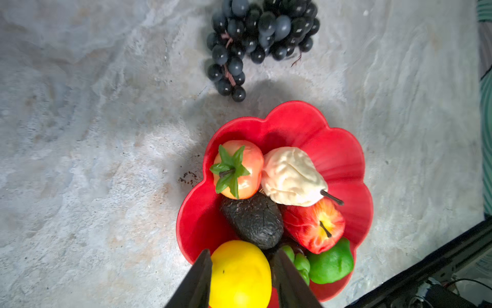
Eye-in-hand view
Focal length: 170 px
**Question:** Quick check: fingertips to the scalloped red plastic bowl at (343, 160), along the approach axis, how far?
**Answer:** Close to 150mm.

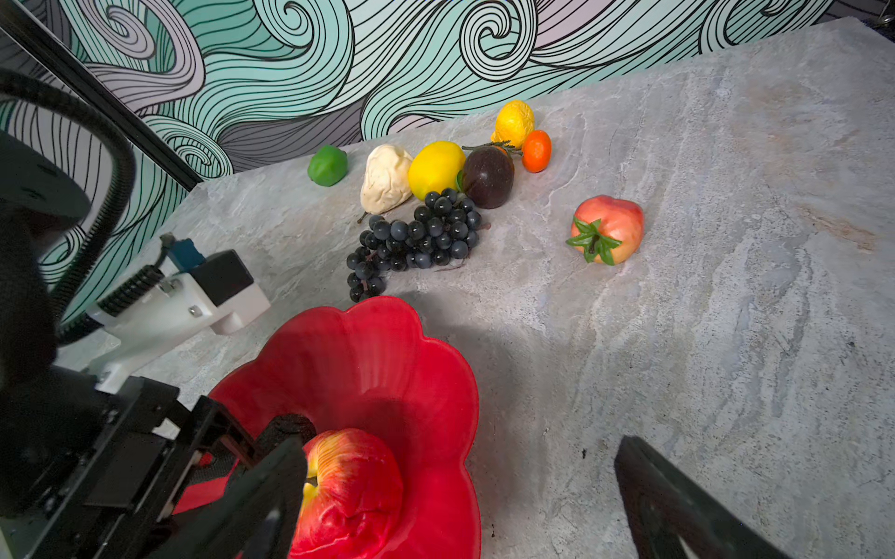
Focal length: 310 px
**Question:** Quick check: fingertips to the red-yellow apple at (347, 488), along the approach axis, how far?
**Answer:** Close to 47mm.

